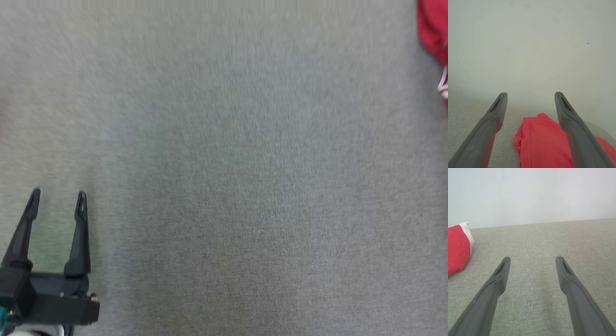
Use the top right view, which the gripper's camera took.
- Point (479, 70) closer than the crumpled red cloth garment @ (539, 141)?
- no
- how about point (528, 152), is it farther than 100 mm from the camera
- yes
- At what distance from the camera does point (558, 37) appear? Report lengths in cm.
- ~36.3 cm
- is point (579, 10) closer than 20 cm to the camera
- no
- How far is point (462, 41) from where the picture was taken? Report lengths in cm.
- ~38.7 cm
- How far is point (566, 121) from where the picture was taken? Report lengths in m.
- ~0.079 m
